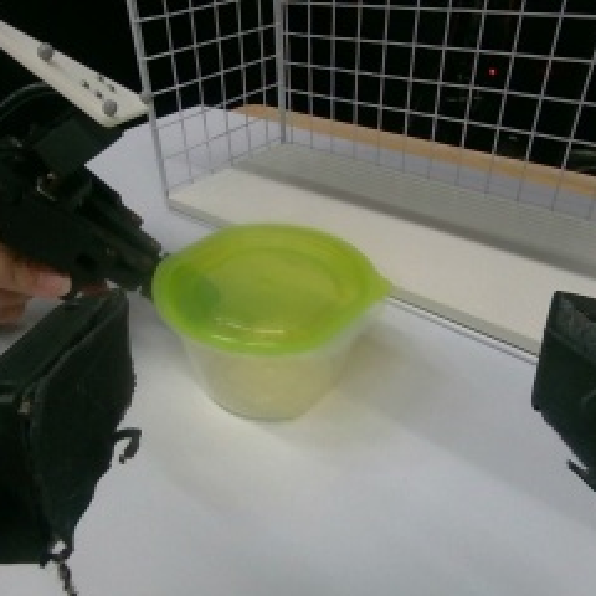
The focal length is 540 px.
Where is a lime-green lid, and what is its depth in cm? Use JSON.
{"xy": [271, 286], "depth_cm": 27.1}
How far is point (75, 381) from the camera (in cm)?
7.5
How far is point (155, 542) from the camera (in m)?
0.222
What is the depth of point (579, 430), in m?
0.085
